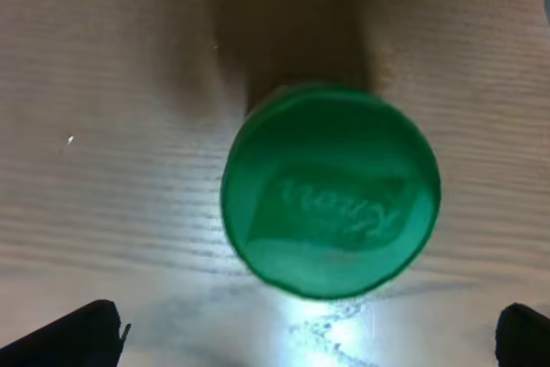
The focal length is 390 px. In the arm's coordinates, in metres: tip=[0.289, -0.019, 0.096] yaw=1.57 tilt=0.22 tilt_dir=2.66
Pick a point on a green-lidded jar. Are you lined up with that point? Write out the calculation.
Green-lidded jar: at (330, 195)
Spot straight below the gripper: (296, 276)
Gap right in the image ≈ 0.010 m
Gap up in the image ≈ 0.025 m
Image right, in the arm's axes = (cos(yaw), sin(yaw)) = (cos(1.57), sin(1.57)) = (0.001, 1.000)
Image up, in the arm's axes = (-sin(yaw), cos(yaw)) = (-1.000, 0.001)
Move = gap right × image right + gap up × image up = 0.010 × (0.001, 1.000) + 0.025 × (-1.000, 0.001) = (-0.025, 0.010) m
New position = tip + move = (0.289, -0.019) + (-0.025, 0.010) = (0.264, -0.009) m
Distance to move = √((-0.025)² + 0.010²) = 0.027 m
Lined up (within 0.02 m)? 0.027 ≥ 0.02, so no
